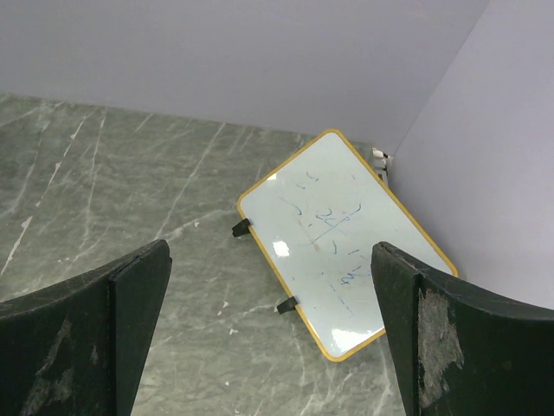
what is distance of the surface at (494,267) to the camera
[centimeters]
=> Approx. 40.7 centimeters
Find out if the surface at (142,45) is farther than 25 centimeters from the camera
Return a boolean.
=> True
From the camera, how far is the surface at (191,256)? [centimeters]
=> Approx. 54.5 centimeters
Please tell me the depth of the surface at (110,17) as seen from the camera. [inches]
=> Approx. 21.5 inches
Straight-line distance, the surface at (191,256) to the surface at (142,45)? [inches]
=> Approx. 14.7 inches
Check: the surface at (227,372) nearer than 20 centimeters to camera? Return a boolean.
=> False
